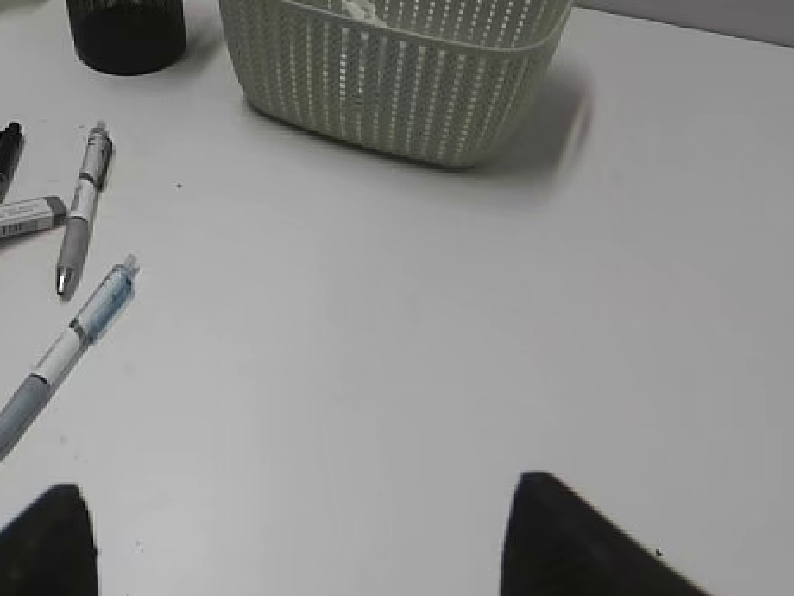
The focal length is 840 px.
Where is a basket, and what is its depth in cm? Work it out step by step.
Pixel: (425, 73)
Opposite edges: (237, 76), (541, 76)
Size in the image = 541 − 237 = 304 px
Physical size ≈ 18.3 cm
Distance = focal length × physical size / size in the image = 840 × 18.3 / 304 = 50.6 cm
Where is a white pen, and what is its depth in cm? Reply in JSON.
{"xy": [99, 149], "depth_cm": 50.6}
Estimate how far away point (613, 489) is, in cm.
37.8
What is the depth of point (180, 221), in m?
0.483
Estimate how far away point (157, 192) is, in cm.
49.8
